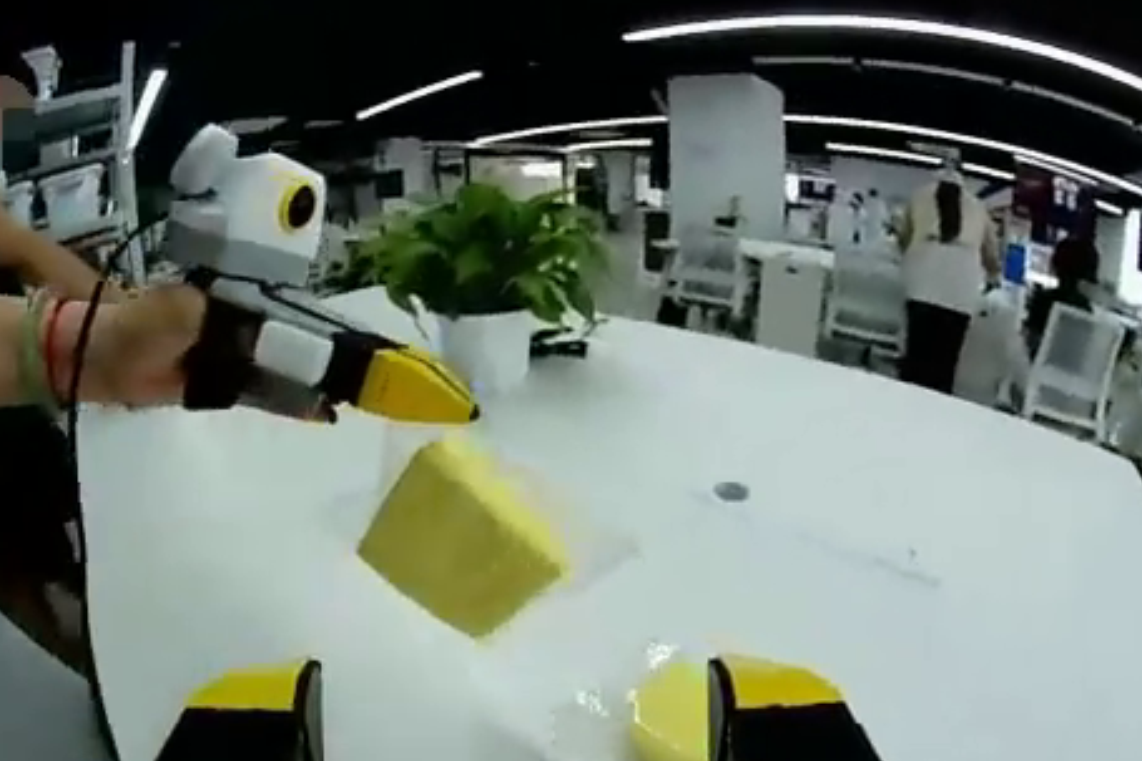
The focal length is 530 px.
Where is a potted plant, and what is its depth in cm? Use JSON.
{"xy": [490, 259], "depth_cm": 72.4}
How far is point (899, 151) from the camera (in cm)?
413.0
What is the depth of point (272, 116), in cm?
485.1
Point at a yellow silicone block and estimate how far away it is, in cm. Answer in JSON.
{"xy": [455, 541], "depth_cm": 24.2}
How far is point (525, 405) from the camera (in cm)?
79.2
